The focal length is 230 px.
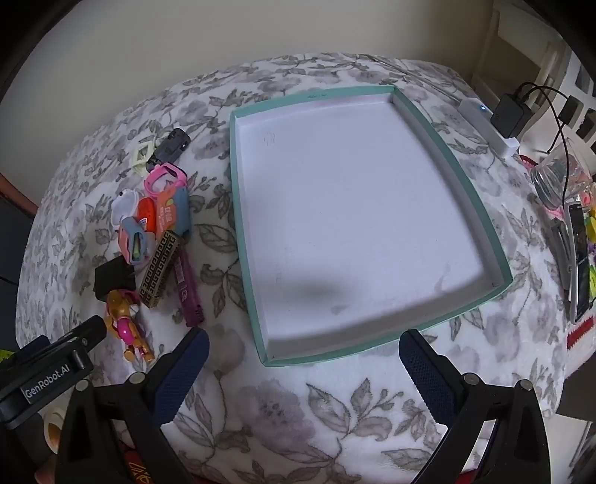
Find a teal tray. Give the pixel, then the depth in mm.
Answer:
[473, 209], 177 mm

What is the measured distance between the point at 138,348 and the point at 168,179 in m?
0.21

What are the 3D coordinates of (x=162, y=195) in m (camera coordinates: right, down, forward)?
(-0.156, -0.074, 0.215)

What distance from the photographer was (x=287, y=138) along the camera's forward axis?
0.24 metres

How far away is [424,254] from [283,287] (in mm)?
127

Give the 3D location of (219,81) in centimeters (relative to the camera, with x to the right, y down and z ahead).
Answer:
(-16.1, -35.2, 32.1)

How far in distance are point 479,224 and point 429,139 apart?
0.12 meters

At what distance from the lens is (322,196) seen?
0.21 meters

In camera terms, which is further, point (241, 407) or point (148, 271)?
point (148, 271)

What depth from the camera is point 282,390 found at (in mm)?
164

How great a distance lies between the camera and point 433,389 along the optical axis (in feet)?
0.22

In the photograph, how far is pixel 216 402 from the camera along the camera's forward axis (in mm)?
164

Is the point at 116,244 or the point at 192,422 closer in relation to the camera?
the point at 192,422

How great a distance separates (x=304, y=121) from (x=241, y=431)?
1.113ft

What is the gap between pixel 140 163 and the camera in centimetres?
23.8

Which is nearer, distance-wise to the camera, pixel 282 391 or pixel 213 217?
pixel 282 391

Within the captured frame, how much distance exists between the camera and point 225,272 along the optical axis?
20.1 centimetres

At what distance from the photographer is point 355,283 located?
183 mm
